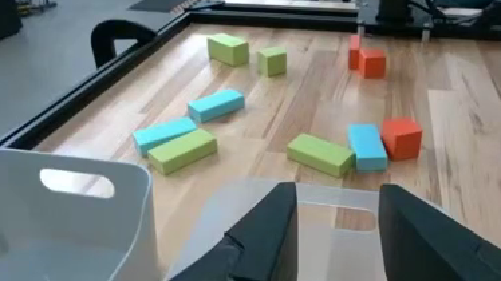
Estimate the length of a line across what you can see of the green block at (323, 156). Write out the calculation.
Physical size ≈ 6.5 cm
Edge pixels: (289, 144), (351, 166)
Size in pixels = √((351 − 289)² + (166 − 144)²) = 66 px
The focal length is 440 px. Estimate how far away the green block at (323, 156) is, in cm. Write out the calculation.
Depth = focal length × physical size ÷ size in pixels = 440 × 6.5 ÷ 66 = 43.3 cm
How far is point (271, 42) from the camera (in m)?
0.72
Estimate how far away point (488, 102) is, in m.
0.54
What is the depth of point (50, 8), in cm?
360.9
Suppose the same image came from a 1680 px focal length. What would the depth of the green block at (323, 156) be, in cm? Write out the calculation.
Depth = focal length × physical size ÷ size in pixels = 1680 × 6.5 ÷ 66 = 165.5 cm
